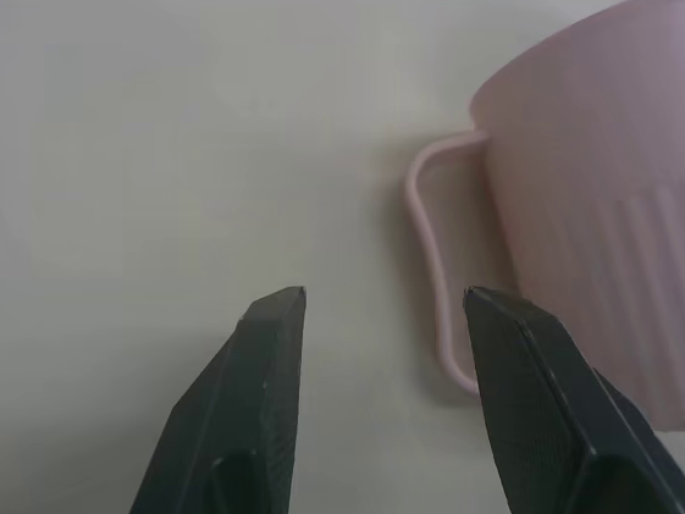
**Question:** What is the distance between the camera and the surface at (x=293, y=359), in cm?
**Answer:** 8.4 centimetres

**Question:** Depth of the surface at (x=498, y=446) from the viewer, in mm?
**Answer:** 80 millimetres

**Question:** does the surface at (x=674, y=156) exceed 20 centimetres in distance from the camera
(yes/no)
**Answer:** no

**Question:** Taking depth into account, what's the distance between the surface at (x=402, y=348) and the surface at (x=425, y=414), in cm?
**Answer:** 1.8 centimetres

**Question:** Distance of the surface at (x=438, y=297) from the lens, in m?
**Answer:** 0.135 metres

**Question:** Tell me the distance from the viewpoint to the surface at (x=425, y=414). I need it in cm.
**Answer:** 12.4 centimetres

